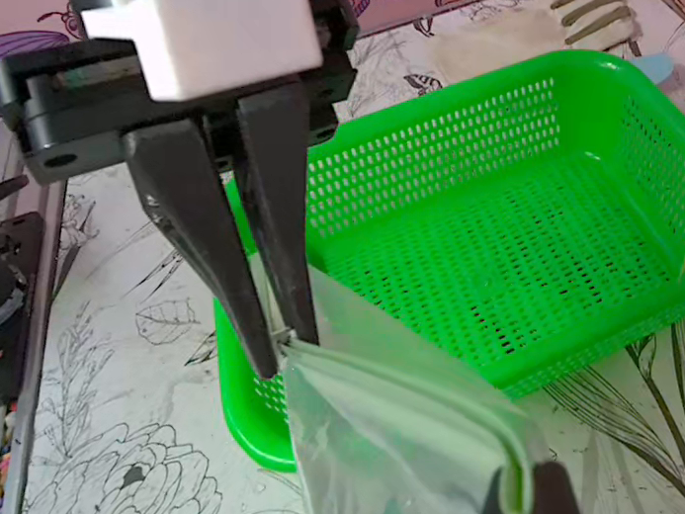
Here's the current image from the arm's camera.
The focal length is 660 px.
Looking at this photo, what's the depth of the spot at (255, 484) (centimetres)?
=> 53.1 centimetres
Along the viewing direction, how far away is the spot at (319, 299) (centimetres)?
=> 23.4 centimetres
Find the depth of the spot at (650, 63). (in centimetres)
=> 66.1 centimetres
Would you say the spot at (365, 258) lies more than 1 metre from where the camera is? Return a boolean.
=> false
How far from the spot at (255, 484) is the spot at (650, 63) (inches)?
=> 20.8 inches
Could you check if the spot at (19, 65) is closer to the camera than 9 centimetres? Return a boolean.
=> false
